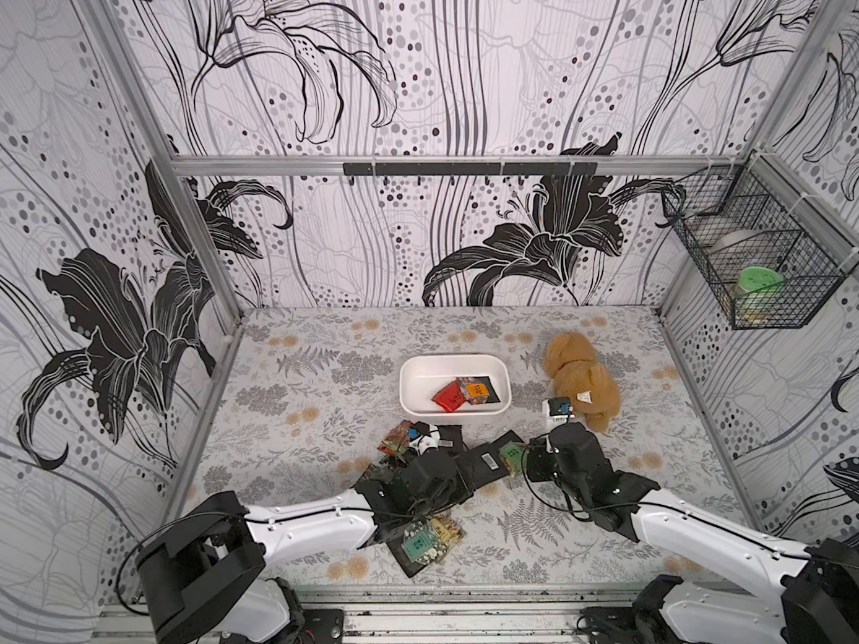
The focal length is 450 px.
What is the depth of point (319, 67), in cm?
81.5
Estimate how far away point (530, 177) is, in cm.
98.6
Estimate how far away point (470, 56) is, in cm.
80.6
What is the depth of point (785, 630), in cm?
47.6
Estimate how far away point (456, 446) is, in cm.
95.6
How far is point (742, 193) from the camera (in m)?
0.927
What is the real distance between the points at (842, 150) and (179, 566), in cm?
112.1
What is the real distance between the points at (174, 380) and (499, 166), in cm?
82.9
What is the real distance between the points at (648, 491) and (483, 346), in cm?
61.7
